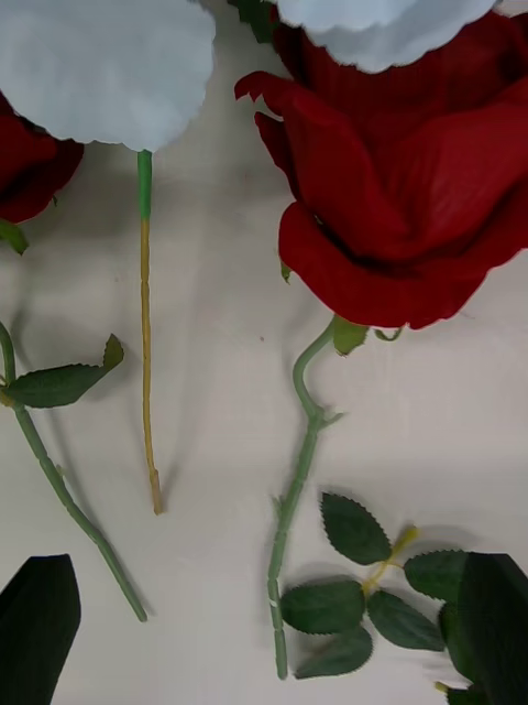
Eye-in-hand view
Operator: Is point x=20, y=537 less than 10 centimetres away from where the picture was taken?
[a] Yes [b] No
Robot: [b]
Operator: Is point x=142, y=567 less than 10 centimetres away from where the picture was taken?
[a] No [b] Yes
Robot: [a]
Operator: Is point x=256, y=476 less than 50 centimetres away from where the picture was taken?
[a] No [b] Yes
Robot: [b]
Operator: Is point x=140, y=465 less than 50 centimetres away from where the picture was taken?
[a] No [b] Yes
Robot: [b]
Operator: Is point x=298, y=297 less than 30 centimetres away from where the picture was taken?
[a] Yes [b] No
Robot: [a]
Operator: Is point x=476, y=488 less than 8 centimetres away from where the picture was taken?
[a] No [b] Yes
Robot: [a]
